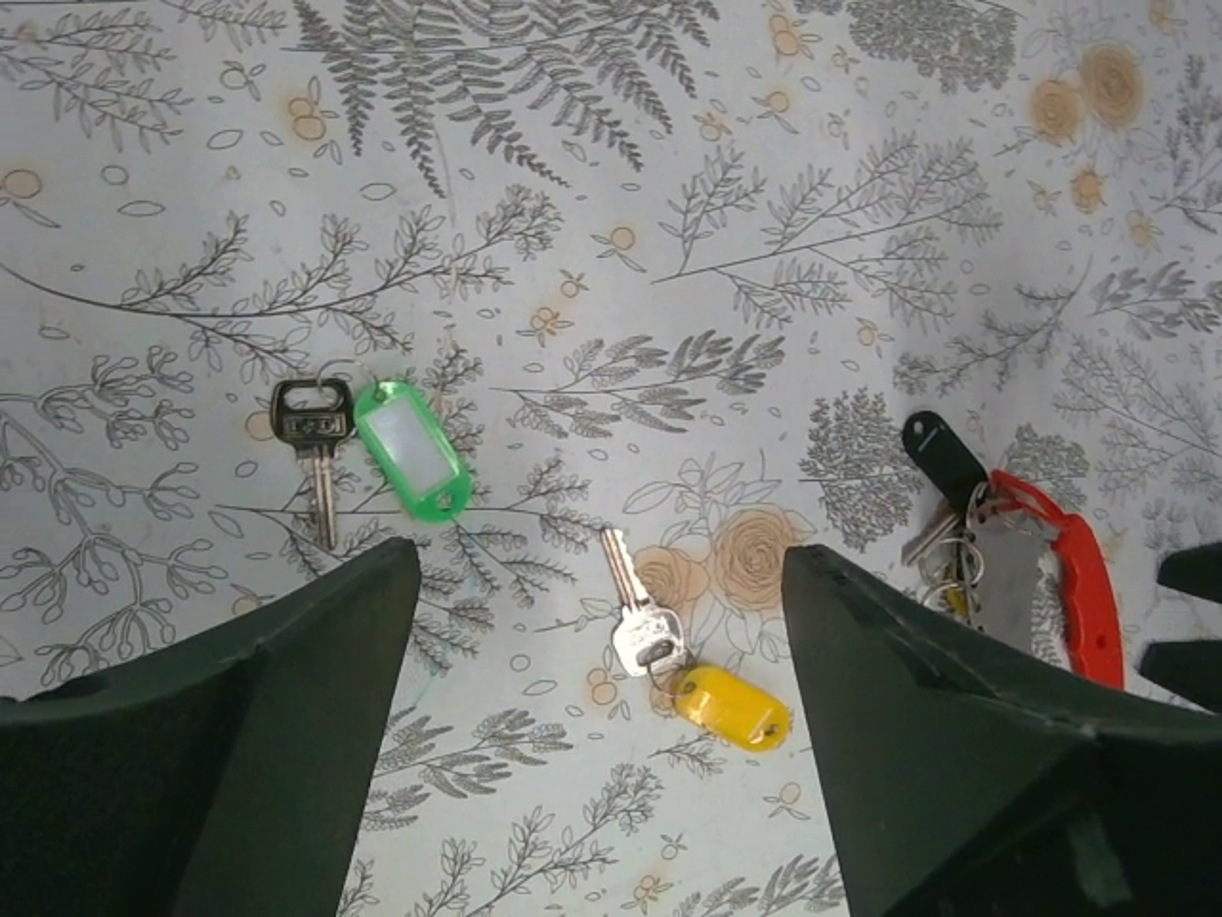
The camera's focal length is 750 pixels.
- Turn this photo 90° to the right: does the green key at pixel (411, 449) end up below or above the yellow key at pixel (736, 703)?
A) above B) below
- A
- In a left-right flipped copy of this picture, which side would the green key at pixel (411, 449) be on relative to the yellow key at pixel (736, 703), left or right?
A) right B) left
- A
